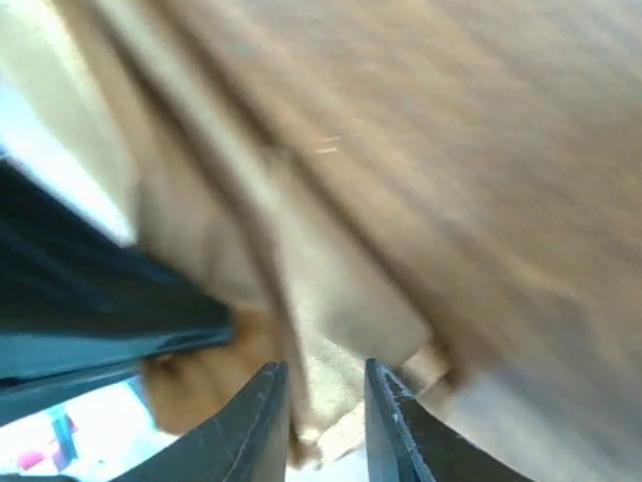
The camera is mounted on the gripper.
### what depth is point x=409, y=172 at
That's 13.4 cm.

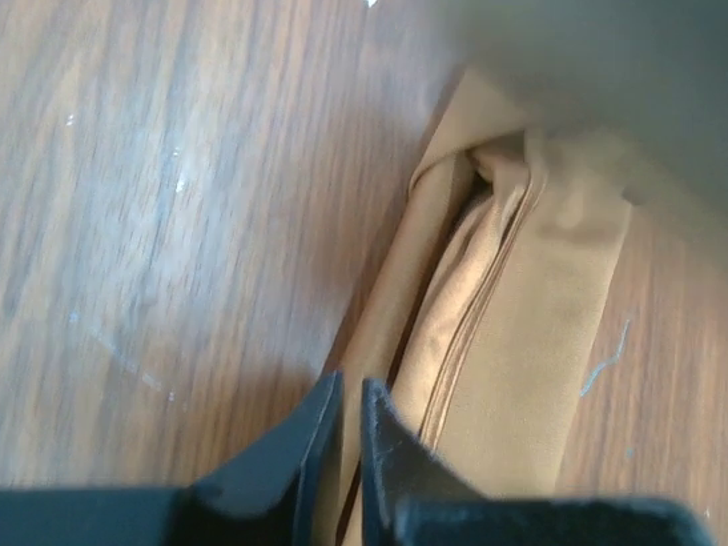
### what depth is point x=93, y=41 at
That's 16.8 cm.

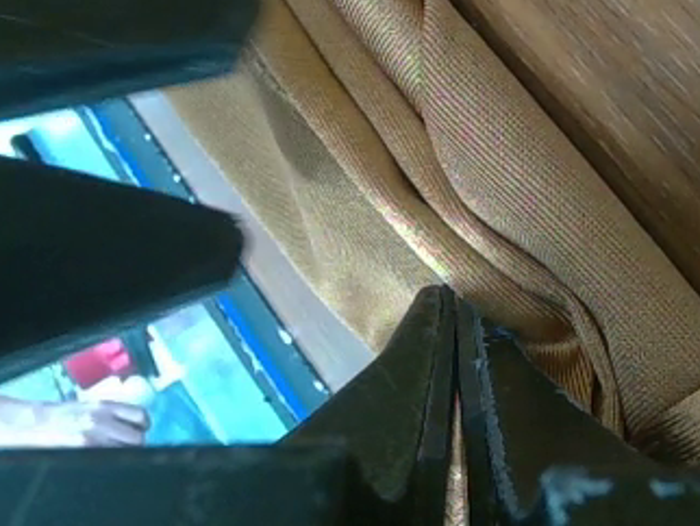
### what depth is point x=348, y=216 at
That's 15.4 cm.

